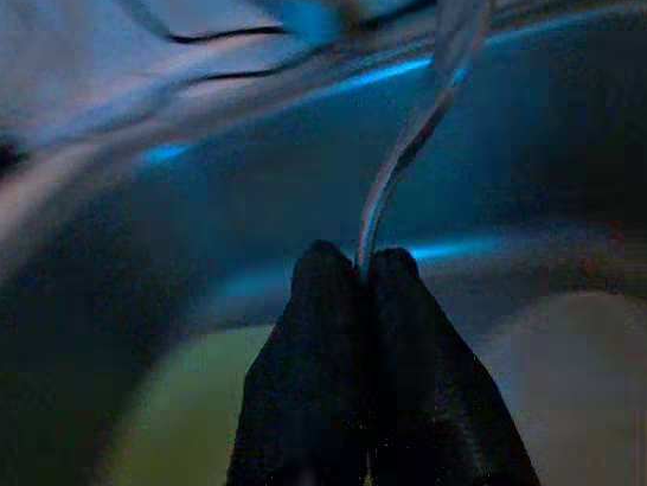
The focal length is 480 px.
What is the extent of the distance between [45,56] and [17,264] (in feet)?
0.77

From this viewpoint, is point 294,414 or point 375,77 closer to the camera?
point 294,414

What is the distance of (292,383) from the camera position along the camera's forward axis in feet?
0.20

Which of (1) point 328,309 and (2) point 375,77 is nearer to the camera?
(1) point 328,309

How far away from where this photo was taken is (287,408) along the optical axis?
0.197ft

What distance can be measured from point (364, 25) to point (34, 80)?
344 mm

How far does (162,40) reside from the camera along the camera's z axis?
0.43 m

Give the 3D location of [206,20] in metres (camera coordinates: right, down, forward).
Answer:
(-0.102, -0.195, 0.410)

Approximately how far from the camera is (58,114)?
506 mm

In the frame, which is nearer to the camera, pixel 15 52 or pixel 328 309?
pixel 328 309

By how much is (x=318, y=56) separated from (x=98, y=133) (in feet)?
0.85

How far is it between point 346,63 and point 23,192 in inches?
12.76

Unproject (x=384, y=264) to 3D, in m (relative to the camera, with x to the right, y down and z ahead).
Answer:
(0.011, 0.004, 0.088)

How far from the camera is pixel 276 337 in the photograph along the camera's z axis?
72 millimetres

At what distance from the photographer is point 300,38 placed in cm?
39.6

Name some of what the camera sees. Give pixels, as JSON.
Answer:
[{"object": "metal fork", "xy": [416, 133]}]

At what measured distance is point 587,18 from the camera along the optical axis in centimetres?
27.5

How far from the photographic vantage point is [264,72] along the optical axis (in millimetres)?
426
